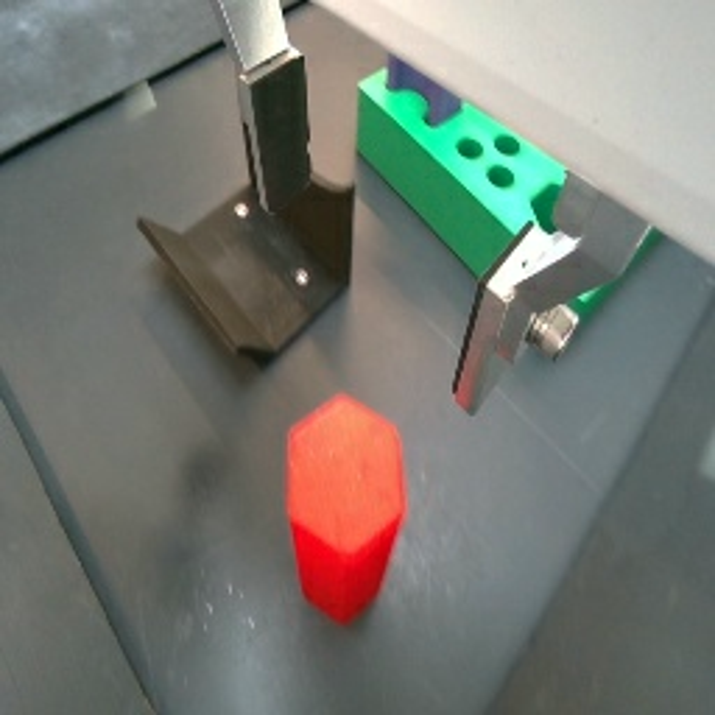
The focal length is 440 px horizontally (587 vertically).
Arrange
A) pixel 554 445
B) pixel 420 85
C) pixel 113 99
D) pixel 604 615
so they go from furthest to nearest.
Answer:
pixel 113 99 → pixel 420 85 → pixel 554 445 → pixel 604 615

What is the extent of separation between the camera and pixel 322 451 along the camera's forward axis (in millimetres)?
174

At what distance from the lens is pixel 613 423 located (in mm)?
300

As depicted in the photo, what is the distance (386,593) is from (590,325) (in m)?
0.222

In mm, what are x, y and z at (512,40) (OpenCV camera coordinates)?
(25, -37, 66)

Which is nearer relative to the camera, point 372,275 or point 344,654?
point 344,654

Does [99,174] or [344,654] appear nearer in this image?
[344,654]

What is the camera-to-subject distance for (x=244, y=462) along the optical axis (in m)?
0.277

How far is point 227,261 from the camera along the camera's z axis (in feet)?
1.118

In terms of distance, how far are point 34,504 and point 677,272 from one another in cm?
48.3

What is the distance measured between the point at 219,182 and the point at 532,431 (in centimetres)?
30.1

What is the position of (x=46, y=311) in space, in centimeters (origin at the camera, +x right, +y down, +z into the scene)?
(-22.6, -2.6, 32.2)

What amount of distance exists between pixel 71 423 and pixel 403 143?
290 millimetres

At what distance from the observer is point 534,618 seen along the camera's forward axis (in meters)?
0.244

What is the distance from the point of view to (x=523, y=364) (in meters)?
0.317

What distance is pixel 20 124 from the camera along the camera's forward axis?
39.2 centimetres

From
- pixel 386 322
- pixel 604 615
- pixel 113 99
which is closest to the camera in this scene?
pixel 604 615

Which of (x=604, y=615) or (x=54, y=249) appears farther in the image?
(x=54, y=249)

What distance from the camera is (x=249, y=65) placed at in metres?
0.146

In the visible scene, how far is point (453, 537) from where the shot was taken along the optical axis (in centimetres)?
26.2

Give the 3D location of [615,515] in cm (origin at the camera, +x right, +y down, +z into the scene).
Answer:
(15.8, 7.0, 25.5)

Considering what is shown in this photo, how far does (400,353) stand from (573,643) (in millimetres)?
167

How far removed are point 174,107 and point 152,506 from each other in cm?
31.2
